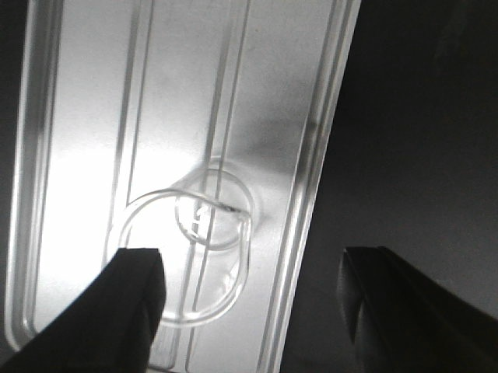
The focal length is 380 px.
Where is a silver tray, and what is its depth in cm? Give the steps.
Pixel: (205, 99)
Edge pixels: (15, 166), (315, 190)
Size in pixels = √((315 - 15)² + (190 - 166)²) = 301 px
True size ≈ 15.3 cm
Distance from the camera = focal length · true size / size in pixels = 380 · 15.3 / 301 = 19.3 cm
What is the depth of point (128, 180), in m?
0.196
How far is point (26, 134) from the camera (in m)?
0.202
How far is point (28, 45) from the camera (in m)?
0.197
